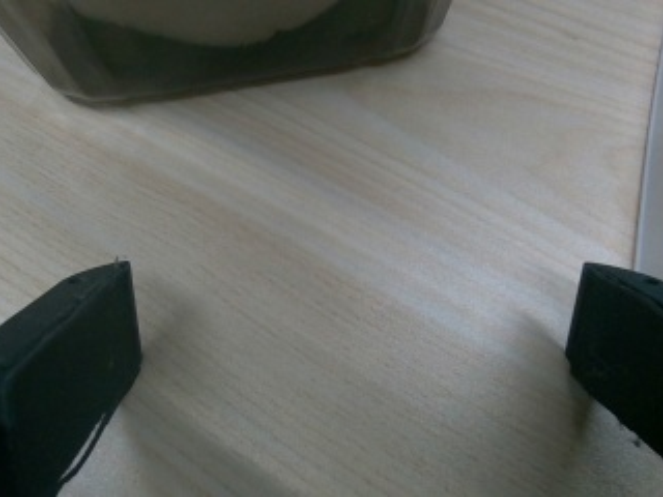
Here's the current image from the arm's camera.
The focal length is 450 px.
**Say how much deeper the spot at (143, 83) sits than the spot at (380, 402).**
about 2.6 centimeters

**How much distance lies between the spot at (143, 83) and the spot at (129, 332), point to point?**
about 7.4 centimeters

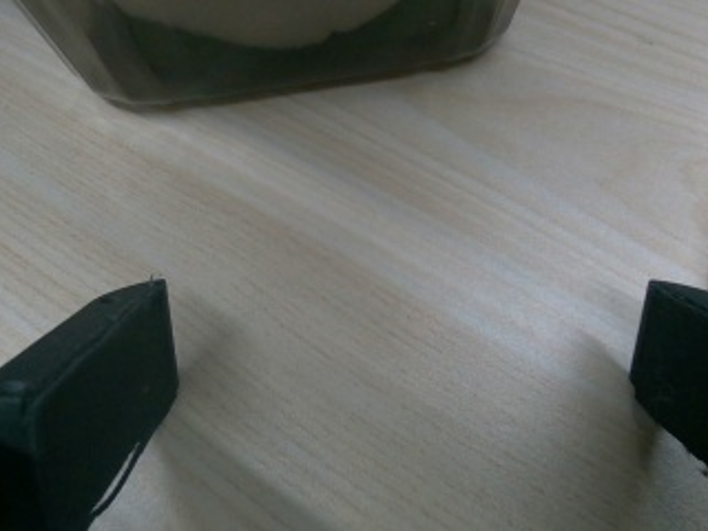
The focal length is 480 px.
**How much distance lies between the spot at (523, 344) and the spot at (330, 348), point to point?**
about 4.0 centimeters

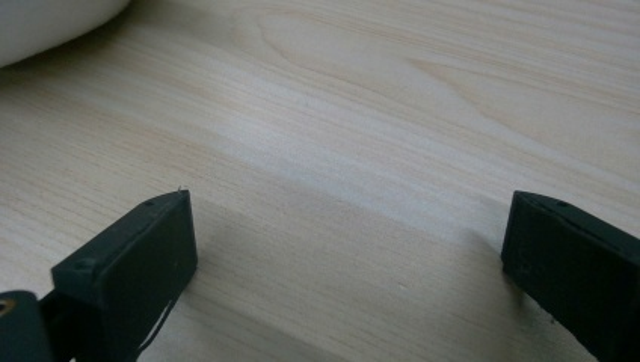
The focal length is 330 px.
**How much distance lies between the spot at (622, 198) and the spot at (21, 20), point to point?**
about 21.2 centimeters

